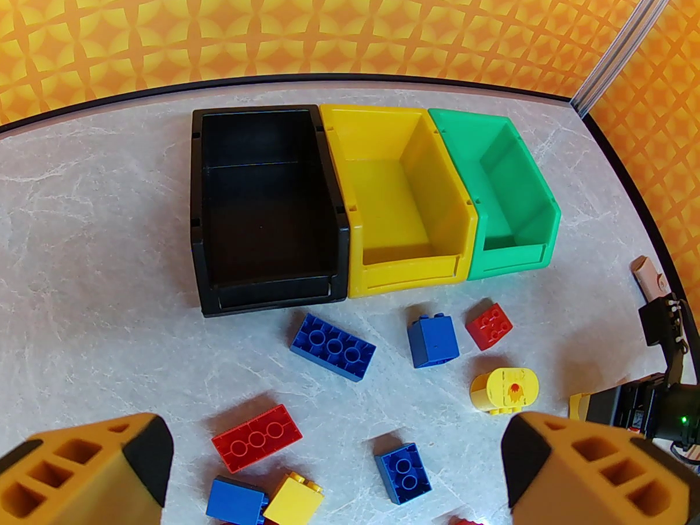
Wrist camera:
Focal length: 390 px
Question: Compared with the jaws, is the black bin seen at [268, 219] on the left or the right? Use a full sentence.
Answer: Compared with the jaws, the black bin seen at [268, 219] is off to the left.

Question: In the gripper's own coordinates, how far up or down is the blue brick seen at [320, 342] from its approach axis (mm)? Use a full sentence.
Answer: The TCP, moving up or down in the end effector's frame to center on the blue brick seen at [320, 342], needs to go 133 millimeters down.

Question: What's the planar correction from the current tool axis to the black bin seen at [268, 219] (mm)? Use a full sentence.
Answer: In the tool frame, pointing the fingers straight at the black bin seen at [268, 219] calls for a shift of 39 millimeters left and 70 millimeters down.

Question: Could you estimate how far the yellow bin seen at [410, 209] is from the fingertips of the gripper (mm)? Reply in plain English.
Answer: Straight-line range from the fingertips to the yellow bin seen at [410, 209]: 347 millimeters.

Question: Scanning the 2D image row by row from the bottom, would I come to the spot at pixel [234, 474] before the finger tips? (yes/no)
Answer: Yes.

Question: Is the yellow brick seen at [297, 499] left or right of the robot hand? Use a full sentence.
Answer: With respect to the fingers, the yellow brick seen at [297, 499] is located on the left.

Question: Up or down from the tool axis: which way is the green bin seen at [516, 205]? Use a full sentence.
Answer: For pointing at the green bin seen at [516, 205], the required vertical shift in the gripper's own frame is down.

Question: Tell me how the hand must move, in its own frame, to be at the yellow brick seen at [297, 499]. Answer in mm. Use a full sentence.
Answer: The fingertips will meet the yellow brick seen at [297, 499] after a gripper-frame move of 14 millimeters left, 195 millimeters down and 66 millimeters forward.

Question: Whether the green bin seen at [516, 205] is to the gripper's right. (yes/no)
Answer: yes

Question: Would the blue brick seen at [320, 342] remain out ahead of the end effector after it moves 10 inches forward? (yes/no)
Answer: no

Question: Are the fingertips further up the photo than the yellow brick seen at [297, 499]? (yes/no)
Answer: Yes.

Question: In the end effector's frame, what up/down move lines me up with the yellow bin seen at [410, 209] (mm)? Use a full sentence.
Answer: The up/down offset of the yellow bin seen at [410, 209] from the tool axis, in the gripper frame, is 75 millimeters down.

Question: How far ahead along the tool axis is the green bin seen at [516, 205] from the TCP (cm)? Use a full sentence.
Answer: The along-axis distance from the fingertips to the green bin seen at [516, 205] works out to 31.7 centimeters.

